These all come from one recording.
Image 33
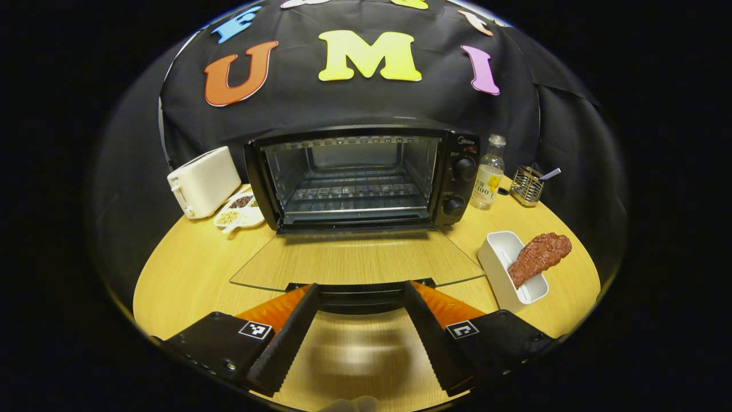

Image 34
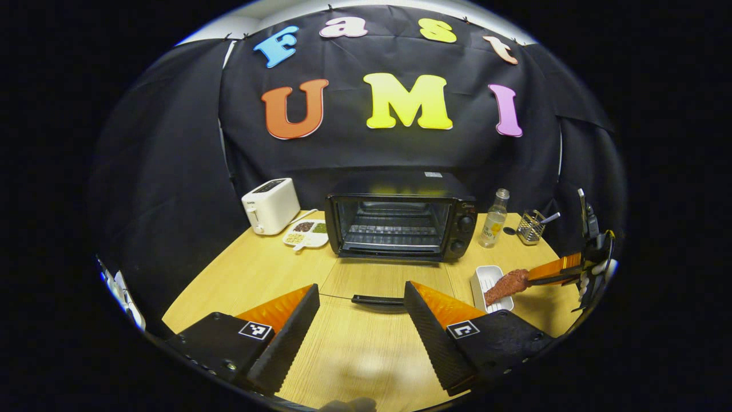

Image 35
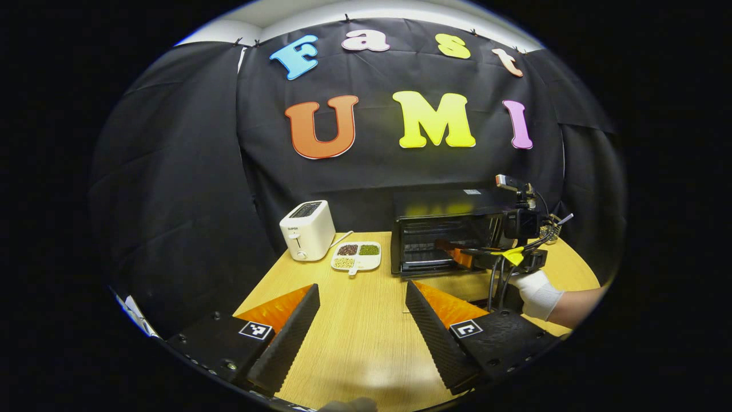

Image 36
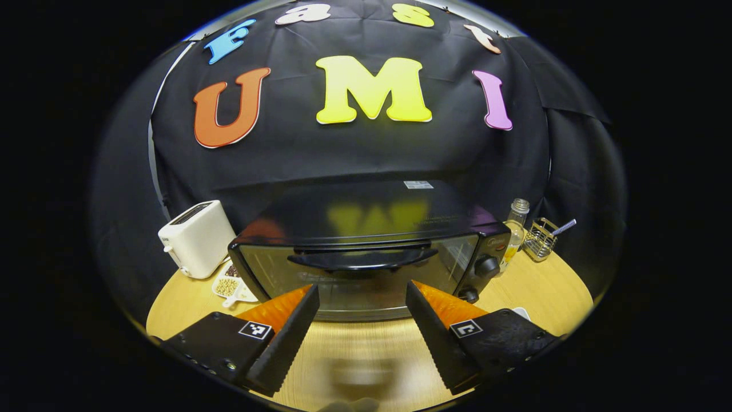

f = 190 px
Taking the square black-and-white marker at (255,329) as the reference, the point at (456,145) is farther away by 43.3 centimetres.
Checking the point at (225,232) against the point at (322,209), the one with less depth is the point at (322,209).
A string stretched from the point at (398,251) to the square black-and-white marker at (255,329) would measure 13.0 centimetres.
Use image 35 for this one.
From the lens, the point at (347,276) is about 47.4 centimetres away.
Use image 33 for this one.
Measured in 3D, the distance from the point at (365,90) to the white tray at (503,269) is 60.0 centimetres.
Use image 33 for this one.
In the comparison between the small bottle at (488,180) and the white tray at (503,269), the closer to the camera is the white tray.
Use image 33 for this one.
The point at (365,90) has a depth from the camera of 44.8 centimetres.
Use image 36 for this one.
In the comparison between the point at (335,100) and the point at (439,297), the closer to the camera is the point at (439,297).
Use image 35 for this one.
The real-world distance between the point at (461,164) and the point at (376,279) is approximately 59.6 centimetres.
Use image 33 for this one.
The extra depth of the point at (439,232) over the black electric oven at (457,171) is 8.2 centimetres.
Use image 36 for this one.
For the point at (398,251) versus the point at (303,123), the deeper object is the point at (303,123).
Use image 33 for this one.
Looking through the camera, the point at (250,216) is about 34.3 centimetres away.
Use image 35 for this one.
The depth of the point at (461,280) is 39.9 centimetres.
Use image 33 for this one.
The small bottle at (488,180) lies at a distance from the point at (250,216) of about 51.1 centimetres.
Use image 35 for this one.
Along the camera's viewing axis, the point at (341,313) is 34.7 centimetres out.
